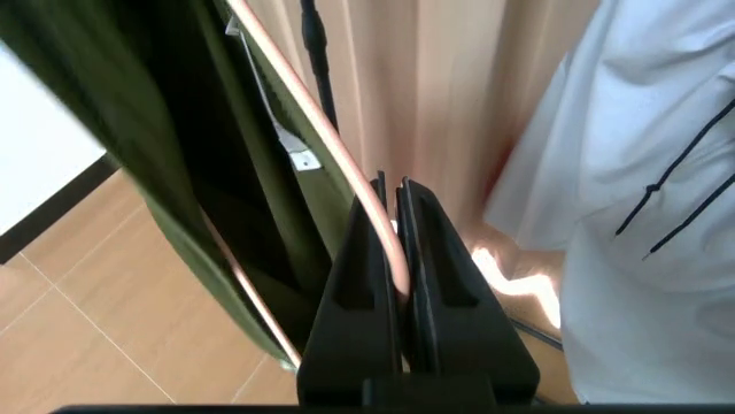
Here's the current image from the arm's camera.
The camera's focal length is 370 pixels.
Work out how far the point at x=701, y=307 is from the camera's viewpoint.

376 mm

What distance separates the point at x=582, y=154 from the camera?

475 mm

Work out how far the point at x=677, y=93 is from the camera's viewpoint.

351 mm

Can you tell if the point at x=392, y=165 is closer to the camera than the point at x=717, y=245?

No

